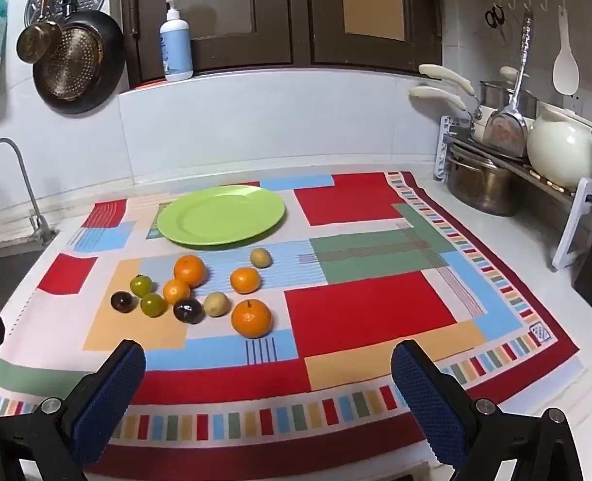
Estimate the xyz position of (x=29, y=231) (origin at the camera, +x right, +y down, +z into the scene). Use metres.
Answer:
(-0.651, -0.032, 0.517)

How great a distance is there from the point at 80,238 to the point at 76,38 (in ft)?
1.311

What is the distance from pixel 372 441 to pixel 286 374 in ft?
0.333

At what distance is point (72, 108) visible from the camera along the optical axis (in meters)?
0.438

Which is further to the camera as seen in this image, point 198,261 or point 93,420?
point 198,261

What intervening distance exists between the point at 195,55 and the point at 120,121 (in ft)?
0.704

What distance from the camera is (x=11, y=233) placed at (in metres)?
0.509

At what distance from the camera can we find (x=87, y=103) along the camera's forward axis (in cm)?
44.6

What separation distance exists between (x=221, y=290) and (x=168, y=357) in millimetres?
114

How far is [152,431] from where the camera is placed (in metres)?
0.193

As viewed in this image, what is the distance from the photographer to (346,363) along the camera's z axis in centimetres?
26.5

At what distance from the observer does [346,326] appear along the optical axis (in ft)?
1.004

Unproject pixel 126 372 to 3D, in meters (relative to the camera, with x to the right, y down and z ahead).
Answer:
(-0.057, 0.044, 0.082)

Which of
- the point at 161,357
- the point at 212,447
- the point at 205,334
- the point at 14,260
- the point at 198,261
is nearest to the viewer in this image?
the point at 212,447

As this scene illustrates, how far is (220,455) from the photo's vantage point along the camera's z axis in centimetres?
18.2

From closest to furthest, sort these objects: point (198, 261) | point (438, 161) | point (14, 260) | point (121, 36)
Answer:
point (198, 261) < point (121, 36) < point (14, 260) < point (438, 161)

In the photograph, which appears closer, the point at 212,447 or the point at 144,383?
the point at 212,447

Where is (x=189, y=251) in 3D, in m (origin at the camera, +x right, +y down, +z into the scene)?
(-0.159, 0.016, 0.426)

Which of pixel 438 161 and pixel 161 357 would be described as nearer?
pixel 161 357

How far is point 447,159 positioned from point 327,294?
521 mm

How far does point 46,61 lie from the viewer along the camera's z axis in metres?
0.350

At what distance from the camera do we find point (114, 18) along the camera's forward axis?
0.394m

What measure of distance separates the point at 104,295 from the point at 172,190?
312 mm
